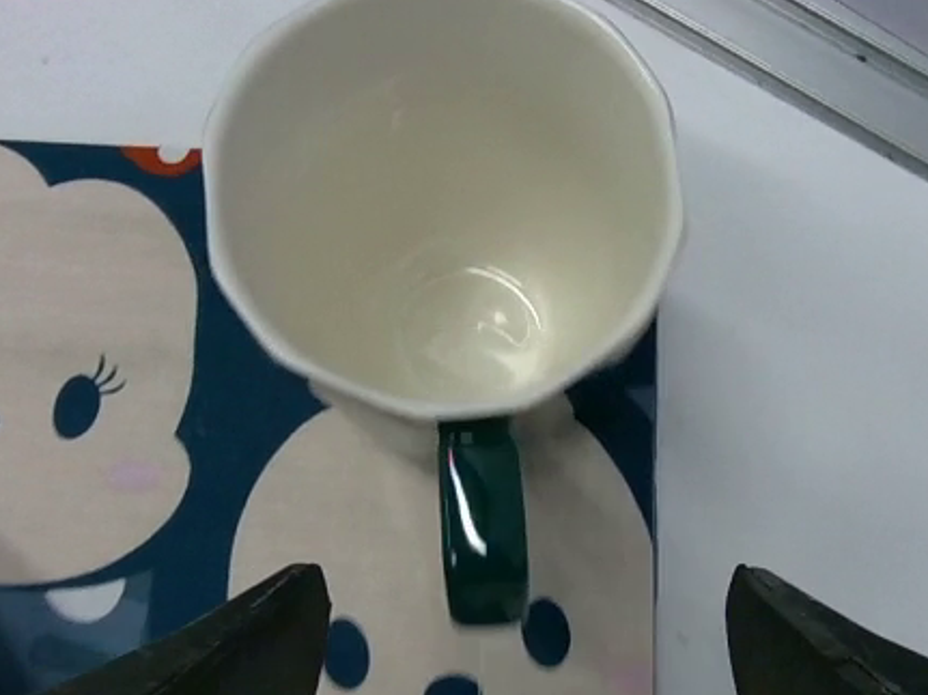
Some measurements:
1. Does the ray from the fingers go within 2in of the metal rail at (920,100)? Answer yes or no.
No
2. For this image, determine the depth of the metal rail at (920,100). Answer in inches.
Its depth is about 10.9in.
